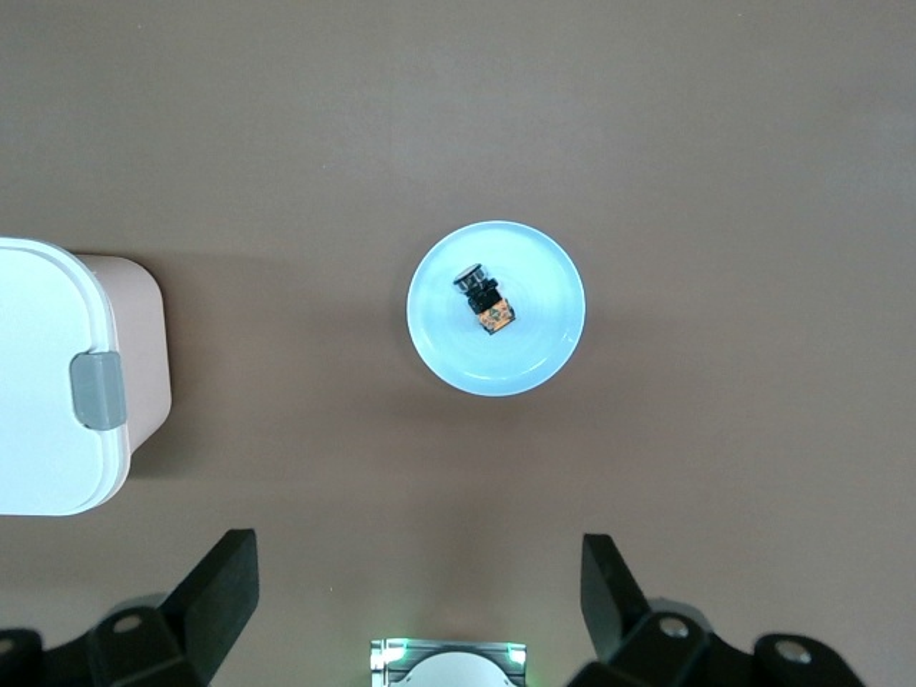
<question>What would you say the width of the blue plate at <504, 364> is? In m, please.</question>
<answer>Maybe 0.185m.</answer>
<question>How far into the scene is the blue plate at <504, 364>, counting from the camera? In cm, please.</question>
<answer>60.7cm or so.</answer>
